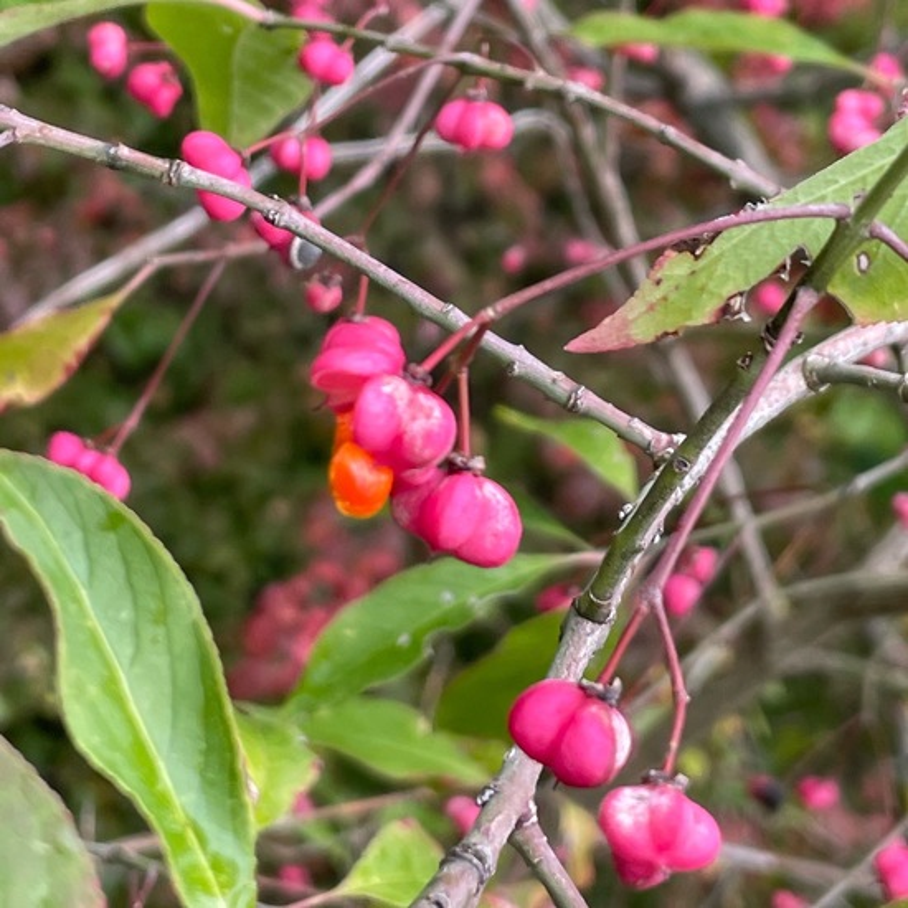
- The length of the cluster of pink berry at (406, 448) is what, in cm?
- 3 centimetres
